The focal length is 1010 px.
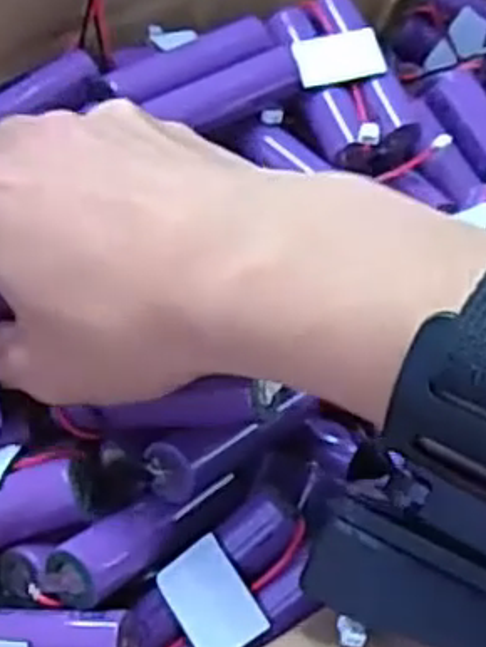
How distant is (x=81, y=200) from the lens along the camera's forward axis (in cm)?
24.4

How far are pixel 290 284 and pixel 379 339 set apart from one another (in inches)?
0.86

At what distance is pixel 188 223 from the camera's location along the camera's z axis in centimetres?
22.8

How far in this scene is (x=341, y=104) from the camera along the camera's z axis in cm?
38.7

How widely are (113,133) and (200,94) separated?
10.3 centimetres

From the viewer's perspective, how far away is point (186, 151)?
25.2 centimetres

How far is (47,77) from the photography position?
14.57 inches

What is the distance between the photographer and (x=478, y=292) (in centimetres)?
19.0

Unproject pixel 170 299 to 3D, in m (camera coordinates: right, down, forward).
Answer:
(-0.016, -0.005, 0.222)

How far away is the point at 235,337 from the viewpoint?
21.6cm

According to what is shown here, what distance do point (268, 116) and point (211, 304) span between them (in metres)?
0.179

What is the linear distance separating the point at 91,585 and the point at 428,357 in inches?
4.37

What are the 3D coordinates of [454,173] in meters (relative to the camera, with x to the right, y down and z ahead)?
(0.078, -0.054, 0.392)

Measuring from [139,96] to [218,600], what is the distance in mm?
183

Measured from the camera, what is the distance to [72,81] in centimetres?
37.2

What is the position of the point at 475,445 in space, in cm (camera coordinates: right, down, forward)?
(4.2, 2.3, 18.8)

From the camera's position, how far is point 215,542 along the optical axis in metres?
0.267
